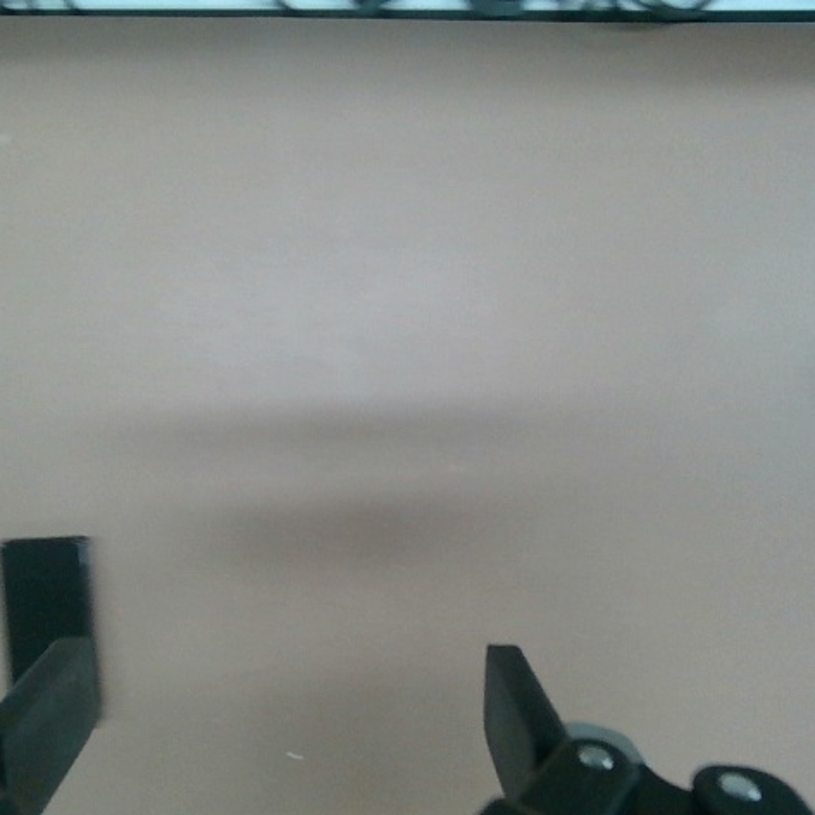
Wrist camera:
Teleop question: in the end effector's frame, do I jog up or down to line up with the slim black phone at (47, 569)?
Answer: down
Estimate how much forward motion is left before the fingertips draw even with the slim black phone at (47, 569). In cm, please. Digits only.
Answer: 36.3
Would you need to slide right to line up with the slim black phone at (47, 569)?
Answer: no
